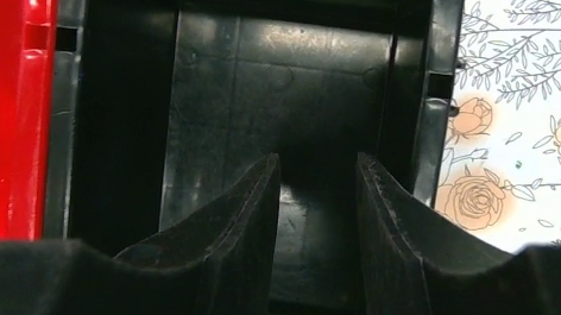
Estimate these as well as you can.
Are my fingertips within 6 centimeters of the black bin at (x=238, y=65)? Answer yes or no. no
